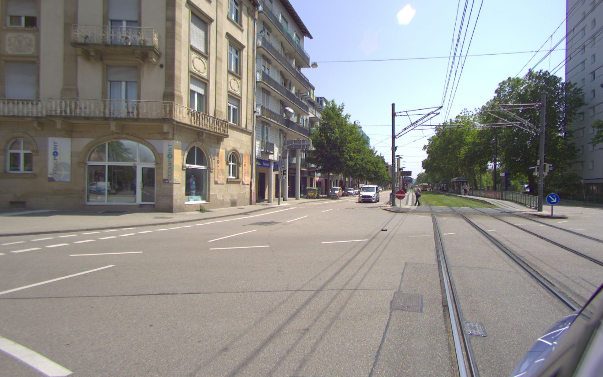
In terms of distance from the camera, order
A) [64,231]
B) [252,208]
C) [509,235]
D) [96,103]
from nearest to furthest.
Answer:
[509,235] < [64,231] < [96,103] < [252,208]

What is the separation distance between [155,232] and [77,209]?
8.97m

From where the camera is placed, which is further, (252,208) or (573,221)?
(252,208)

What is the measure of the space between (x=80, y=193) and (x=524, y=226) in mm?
20572

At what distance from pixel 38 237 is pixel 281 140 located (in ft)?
77.1

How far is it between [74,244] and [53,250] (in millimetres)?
864

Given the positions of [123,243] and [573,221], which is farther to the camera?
[573,221]

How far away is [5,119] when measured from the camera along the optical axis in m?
15.6

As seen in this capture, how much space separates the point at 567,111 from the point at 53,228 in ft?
219

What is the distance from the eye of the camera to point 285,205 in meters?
25.8

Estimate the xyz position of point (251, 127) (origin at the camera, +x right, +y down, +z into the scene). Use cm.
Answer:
(-361, -435, 2461)

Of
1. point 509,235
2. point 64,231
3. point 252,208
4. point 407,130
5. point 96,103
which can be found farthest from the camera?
point 407,130

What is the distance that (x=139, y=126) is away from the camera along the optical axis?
54.2ft

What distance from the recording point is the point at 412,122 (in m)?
23.5

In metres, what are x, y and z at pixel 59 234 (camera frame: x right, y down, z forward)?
(-7.94, 1.58, 10.41)

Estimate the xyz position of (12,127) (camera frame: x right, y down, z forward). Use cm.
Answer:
(-1467, -284, 1606)

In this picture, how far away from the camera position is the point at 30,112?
53.2ft

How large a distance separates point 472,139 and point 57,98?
67328mm

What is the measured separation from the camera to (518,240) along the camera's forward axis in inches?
343

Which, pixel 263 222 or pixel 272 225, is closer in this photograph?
pixel 272 225

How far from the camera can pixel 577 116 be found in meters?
53.5

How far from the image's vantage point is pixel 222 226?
12463mm

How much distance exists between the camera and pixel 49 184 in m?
16.2
